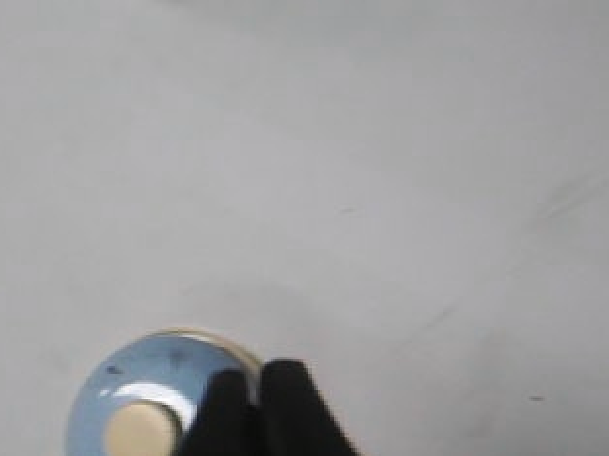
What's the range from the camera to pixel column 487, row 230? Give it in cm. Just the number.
29.5

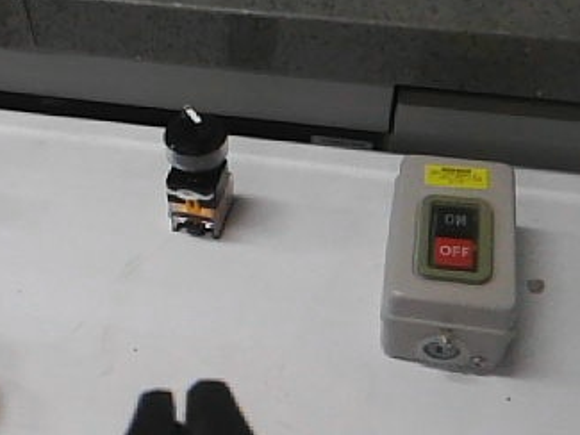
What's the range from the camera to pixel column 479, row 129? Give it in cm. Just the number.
53.5

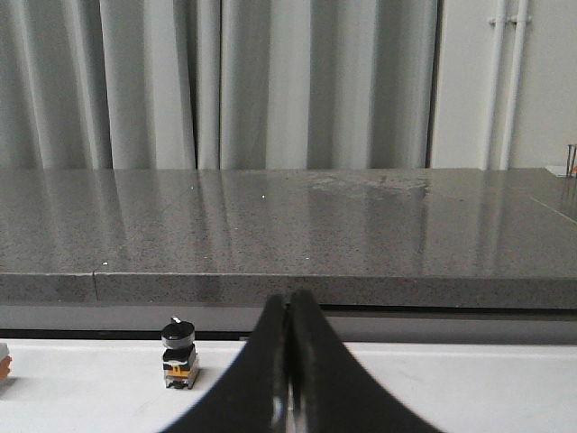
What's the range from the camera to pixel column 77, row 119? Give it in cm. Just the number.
120.4

